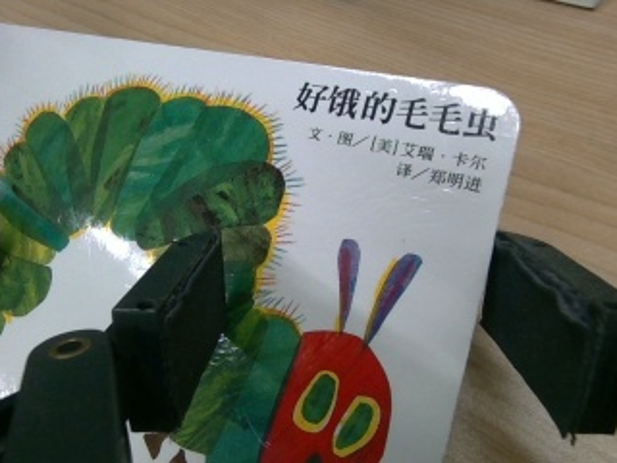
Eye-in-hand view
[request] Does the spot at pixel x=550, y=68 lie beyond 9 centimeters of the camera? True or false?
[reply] True
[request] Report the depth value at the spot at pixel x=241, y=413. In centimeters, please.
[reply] About 8.7 centimeters from the camera.
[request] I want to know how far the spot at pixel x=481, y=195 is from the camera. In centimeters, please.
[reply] Looks like 8.3 centimeters.
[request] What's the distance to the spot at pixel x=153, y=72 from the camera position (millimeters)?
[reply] 116 millimeters from the camera.
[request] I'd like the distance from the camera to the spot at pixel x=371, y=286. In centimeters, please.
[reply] 8.5 centimeters from the camera.
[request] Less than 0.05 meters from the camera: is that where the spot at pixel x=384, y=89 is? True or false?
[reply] False
